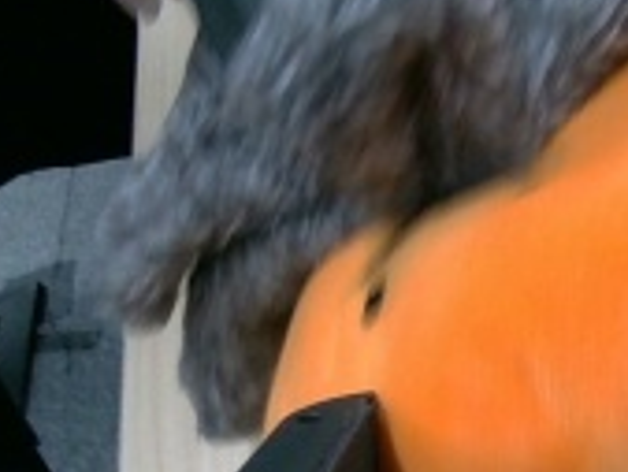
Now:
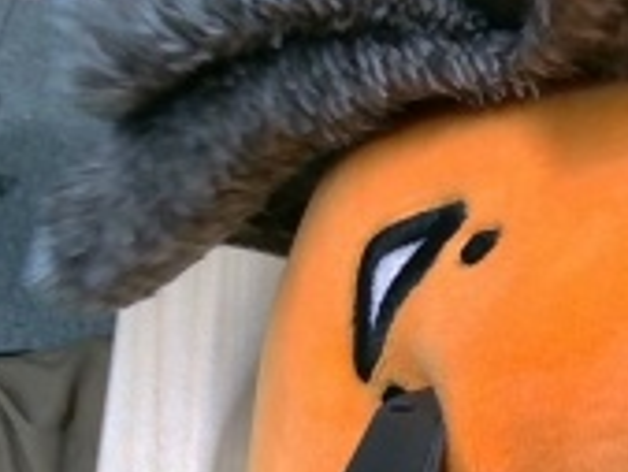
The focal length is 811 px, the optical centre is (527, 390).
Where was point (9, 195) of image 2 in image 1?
[97, 347]
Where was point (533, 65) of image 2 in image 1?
moved
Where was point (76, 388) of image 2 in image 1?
out of view
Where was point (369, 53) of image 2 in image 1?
moved
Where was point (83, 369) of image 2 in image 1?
out of view
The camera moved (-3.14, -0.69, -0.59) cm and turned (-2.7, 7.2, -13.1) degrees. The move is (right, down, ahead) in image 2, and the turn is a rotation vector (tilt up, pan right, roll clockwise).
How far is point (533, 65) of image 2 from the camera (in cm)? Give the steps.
Match in image 1: it moved, so can't triangulate
Estimated depth: about 11.2 cm
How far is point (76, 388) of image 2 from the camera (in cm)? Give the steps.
Match in image 1: out of view, so can't triangulate
Estimated depth: about 30.2 cm
